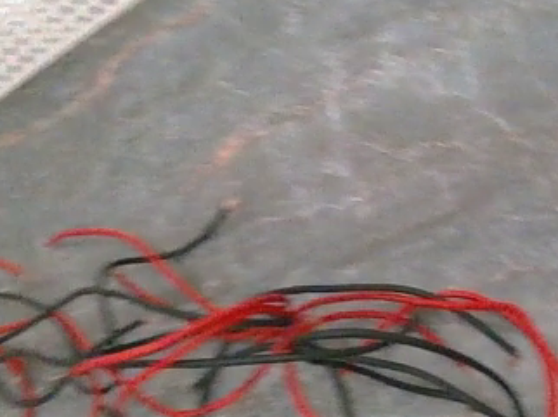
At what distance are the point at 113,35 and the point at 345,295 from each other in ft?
0.79

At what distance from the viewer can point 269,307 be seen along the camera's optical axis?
27.6 cm

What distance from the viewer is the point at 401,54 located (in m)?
0.33

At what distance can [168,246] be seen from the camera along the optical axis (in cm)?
35.9

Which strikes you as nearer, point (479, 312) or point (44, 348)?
point (479, 312)

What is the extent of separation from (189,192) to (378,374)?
14.6cm

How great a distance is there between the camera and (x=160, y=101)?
400 millimetres

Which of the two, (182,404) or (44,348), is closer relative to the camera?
(182,404)

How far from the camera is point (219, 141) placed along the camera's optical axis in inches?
14.51

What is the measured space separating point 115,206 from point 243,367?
12.7cm

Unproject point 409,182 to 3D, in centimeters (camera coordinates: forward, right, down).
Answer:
(30.6, 6.0, -1.2)

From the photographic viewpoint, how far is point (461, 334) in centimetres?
26.9

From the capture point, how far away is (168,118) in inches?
15.42

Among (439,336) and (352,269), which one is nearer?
(439,336)

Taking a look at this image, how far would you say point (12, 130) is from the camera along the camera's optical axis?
1.480 ft

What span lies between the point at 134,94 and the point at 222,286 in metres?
0.14

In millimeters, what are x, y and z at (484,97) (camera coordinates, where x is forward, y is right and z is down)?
(303, 94, -50)

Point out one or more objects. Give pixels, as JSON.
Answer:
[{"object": "cables", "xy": [281, 348]}]
